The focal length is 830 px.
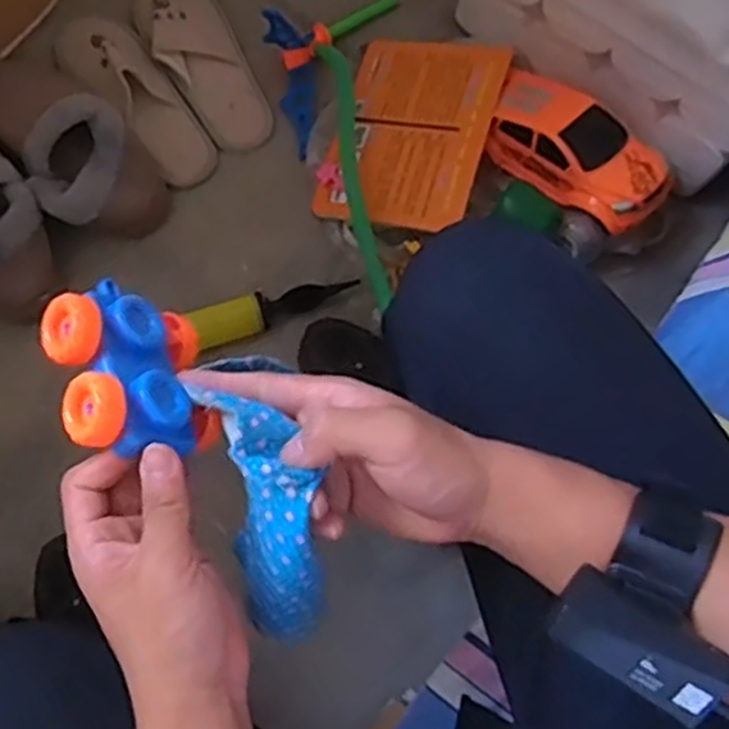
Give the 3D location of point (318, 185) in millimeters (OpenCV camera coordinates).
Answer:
(-57, -212, 985)

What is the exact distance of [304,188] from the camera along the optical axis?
3.237 ft

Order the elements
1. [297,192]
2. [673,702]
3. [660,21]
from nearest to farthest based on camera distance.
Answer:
[673,702] → [660,21] → [297,192]

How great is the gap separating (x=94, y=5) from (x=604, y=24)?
0.607 metres

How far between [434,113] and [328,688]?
2.154ft

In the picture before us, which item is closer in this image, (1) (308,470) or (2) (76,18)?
(1) (308,470)

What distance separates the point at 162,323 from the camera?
0.427 meters

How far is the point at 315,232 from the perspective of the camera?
97.8 cm

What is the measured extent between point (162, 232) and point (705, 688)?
2.501 ft

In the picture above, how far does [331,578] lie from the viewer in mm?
882

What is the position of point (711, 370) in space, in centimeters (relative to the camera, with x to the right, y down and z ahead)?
(25.1, 0.5, 64.7)

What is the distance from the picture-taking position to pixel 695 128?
0.966 meters

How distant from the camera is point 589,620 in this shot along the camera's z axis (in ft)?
1.164

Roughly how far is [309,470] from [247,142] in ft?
2.347

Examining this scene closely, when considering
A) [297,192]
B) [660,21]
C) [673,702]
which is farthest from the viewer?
[297,192]

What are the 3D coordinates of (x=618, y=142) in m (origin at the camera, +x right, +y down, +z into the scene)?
(0.271, -0.240, 0.950)

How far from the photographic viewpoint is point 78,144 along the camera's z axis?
921 mm

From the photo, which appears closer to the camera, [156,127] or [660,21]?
[660,21]

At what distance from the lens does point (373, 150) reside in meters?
0.995

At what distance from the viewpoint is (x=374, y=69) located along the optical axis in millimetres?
1037

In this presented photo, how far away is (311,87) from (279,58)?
59 millimetres

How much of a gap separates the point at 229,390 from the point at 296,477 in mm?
57

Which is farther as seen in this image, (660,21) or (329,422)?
(660,21)
